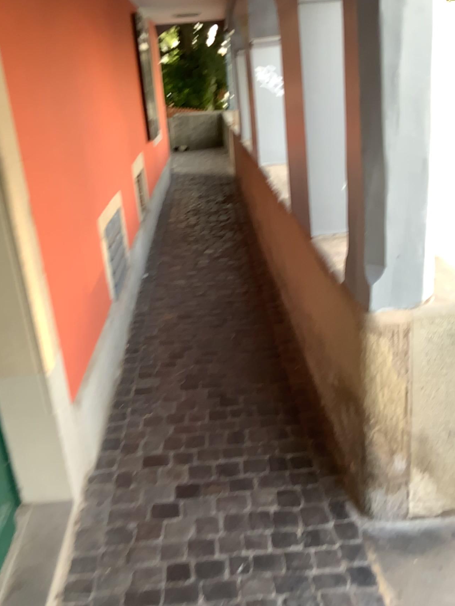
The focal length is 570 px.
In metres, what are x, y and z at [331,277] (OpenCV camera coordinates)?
(0.38, -0.09, 2.05)

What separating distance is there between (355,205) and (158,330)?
206 centimetres

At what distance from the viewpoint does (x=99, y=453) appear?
2364 millimetres

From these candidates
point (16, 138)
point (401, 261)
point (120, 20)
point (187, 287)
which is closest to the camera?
point (401, 261)

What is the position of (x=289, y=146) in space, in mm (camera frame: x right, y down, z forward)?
(265, -676, 2421)

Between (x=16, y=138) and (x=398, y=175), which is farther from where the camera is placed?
(x=16, y=138)

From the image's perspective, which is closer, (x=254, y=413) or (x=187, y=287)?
(x=254, y=413)

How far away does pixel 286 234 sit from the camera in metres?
3.21

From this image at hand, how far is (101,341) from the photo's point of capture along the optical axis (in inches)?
109

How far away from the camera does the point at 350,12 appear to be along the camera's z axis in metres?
1.45

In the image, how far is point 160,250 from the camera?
4.99m

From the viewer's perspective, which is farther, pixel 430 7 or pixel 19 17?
pixel 19 17

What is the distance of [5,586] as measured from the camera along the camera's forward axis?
5.59 ft

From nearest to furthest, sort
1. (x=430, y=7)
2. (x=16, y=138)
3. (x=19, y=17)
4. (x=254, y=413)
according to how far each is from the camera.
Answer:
(x=430, y=7) → (x=16, y=138) → (x=19, y=17) → (x=254, y=413)

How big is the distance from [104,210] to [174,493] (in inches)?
72.0

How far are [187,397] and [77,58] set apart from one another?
1801mm

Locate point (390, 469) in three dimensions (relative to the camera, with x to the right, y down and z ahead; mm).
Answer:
(528, 539, 1845)

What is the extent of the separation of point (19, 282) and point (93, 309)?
3.30ft

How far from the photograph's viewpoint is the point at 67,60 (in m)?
2.62

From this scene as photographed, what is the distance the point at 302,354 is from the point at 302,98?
3.88 feet

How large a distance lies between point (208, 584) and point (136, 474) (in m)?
0.61

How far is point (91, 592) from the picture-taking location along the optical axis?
5.70ft

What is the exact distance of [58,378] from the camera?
6.50 ft
